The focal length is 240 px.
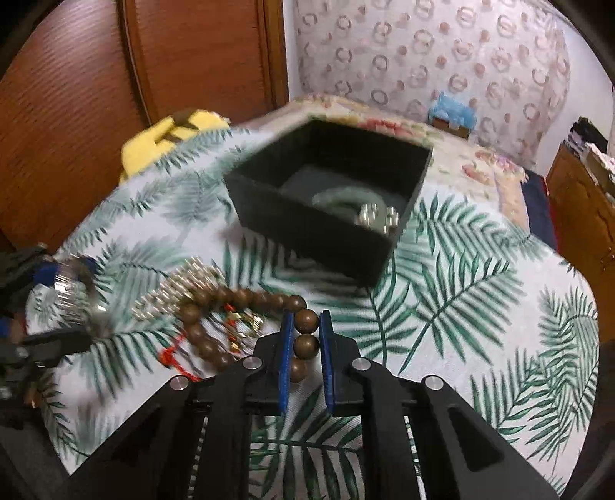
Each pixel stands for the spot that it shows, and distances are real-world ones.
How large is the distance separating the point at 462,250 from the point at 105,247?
0.372m

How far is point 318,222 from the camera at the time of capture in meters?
0.139

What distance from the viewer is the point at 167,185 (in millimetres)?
263

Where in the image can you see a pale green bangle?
(346,194)

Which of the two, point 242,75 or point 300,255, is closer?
point 300,255

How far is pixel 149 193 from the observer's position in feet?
0.845

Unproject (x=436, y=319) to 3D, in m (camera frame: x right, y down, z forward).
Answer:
(0.090, 0.041, 0.142)

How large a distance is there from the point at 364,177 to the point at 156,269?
0.719 ft

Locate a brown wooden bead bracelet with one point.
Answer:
(306, 321)

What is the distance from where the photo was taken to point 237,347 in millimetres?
137

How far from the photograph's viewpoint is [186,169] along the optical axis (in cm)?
28.2

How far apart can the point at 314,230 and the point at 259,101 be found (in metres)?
1.262

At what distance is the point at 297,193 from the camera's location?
0.221 meters

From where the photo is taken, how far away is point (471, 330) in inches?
5.22

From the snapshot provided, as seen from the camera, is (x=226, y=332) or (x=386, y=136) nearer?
(x=226, y=332)

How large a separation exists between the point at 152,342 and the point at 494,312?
0.261 metres

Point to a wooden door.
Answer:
(96,96)

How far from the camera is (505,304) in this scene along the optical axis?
139mm

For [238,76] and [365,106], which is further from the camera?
[365,106]

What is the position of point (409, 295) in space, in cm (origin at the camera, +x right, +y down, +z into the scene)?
(7.3, 2.6, 15.4)
